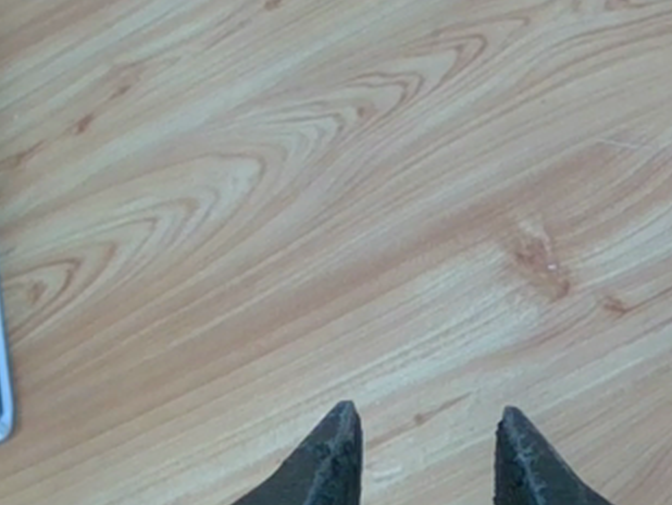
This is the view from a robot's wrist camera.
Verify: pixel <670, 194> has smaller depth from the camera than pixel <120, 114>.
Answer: Yep.
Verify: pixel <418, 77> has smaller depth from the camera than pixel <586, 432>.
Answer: Nope.
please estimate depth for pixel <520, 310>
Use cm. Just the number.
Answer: 32.0
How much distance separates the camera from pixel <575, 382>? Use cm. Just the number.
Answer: 30.3
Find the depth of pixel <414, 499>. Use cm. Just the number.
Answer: 30.4
